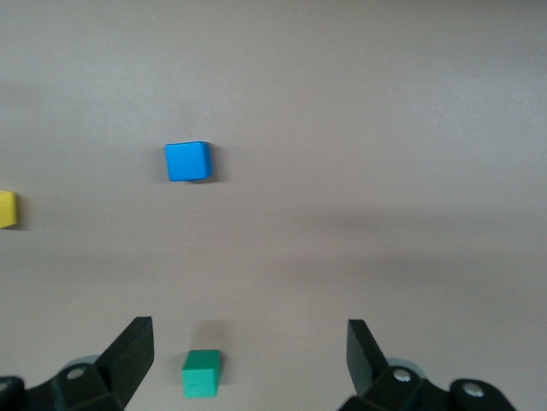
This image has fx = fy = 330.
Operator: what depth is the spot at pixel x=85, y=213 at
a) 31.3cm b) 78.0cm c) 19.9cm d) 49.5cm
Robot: d
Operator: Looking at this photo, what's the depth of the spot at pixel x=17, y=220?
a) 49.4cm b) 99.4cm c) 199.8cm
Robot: a
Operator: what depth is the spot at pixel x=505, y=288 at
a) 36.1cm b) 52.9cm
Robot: b
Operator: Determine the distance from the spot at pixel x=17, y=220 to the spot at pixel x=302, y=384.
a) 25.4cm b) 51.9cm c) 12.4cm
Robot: b
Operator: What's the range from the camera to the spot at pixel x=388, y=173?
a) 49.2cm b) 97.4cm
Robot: a
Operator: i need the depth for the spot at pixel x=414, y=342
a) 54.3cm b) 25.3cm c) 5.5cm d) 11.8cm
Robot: a
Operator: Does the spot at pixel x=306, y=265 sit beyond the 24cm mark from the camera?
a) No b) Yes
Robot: b
